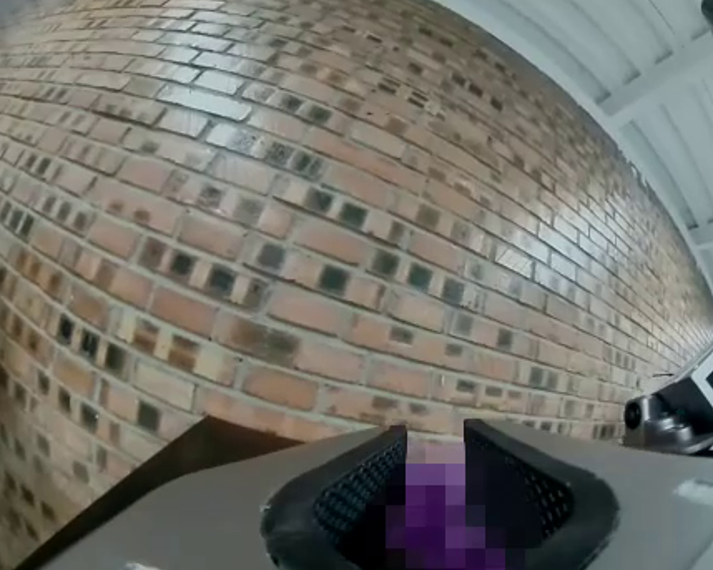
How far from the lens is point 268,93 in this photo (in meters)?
0.46

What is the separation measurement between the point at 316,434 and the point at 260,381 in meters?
0.12

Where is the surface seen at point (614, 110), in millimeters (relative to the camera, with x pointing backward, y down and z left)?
(-769, -1057, -1374)

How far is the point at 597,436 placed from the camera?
0.44m

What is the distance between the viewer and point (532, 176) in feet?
1.79

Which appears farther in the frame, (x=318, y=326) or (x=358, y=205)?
(x=358, y=205)

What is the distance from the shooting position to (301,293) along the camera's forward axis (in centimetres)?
40.9

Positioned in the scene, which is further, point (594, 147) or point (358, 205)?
point (594, 147)

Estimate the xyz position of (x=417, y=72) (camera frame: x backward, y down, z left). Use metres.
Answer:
(-0.542, -0.571, -0.128)

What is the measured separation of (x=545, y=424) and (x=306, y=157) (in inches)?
30.53

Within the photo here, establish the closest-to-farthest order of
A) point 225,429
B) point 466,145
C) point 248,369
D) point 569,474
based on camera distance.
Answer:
point 569,474
point 225,429
point 248,369
point 466,145

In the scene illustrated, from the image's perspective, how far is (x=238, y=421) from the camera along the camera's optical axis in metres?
0.36

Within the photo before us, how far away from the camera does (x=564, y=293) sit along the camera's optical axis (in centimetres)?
49.4

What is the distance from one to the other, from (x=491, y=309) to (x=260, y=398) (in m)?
0.45

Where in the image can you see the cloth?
(444, 529)

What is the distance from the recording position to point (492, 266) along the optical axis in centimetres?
47.1

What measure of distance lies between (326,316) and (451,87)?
26.66 inches

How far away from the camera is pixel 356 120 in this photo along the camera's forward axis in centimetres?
48.2
